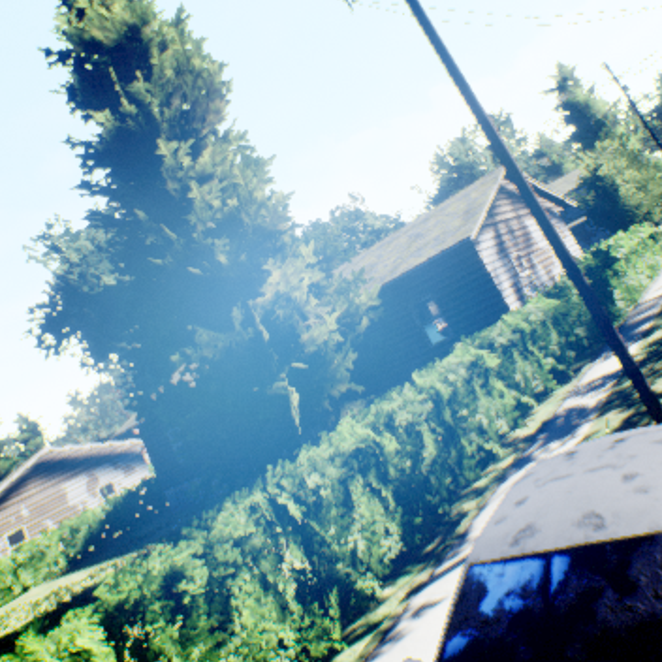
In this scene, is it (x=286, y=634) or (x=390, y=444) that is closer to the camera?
(x=286, y=634)

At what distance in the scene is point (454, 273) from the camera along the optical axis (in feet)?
63.6

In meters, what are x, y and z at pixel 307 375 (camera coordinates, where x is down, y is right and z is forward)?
(1.10, -0.71, 17.88)

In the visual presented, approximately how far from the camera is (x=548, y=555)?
12.4 feet

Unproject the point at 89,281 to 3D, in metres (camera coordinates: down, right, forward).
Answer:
(-3.77, -17.03, 41.76)

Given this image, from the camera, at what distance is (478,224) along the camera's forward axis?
18329 mm

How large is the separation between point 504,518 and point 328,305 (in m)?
16.7

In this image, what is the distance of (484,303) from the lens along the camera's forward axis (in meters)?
19.1

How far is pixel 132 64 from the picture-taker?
19766 mm

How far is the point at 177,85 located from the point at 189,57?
1562 millimetres

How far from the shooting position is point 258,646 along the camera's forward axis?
7027 millimetres

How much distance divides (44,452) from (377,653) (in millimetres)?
32135

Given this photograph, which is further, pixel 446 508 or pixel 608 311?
pixel 608 311

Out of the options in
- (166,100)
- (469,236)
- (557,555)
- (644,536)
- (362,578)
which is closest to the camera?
(644,536)

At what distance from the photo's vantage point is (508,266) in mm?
20058

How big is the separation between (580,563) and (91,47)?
21.9m

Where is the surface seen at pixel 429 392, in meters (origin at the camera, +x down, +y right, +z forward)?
(0.99, 1.78, 11.42)

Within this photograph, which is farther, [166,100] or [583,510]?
[166,100]

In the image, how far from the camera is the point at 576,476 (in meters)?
4.40

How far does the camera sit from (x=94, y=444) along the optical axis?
3592 cm

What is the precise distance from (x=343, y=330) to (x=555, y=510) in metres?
15.6

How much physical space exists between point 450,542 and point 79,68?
19.5 m

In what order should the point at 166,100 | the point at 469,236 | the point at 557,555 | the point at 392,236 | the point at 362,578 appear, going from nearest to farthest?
the point at 557,555
the point at 362,578
the point at 469,236
the point at 166,100
the point at 392,236
